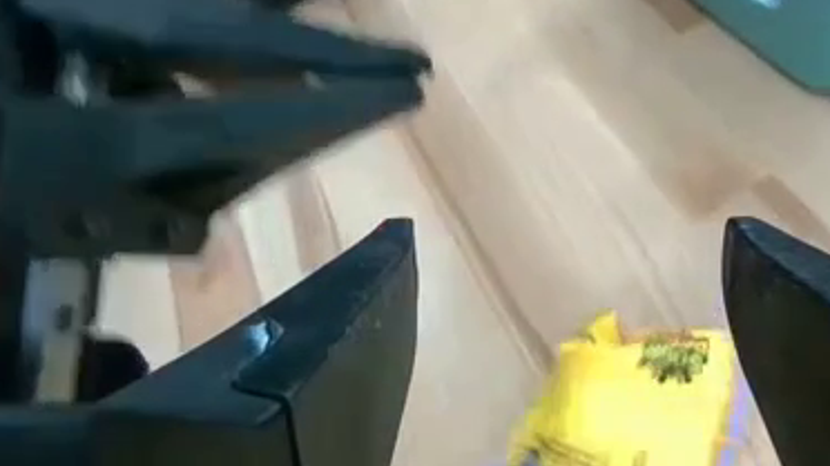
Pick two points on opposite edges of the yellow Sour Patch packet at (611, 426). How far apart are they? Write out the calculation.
Actual span ≈ 6.2 cm
Opposite edges: (532, 411), (718, 446)
Span in the image = √((718 - 532)² + (446 - 411)²) = 189 px
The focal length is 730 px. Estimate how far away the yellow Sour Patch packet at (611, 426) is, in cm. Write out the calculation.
Depth = focal length × actual span / span in the image = 730 × 6.2 / 189 = 23.9 cm
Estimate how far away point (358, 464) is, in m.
0.076
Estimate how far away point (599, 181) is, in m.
0.323
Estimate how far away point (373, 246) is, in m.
0.093
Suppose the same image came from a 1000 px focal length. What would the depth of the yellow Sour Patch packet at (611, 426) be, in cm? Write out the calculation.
Depth = focal length × actual span / span in the image = 1000 × 6.2 / 189 = 32.8 cm
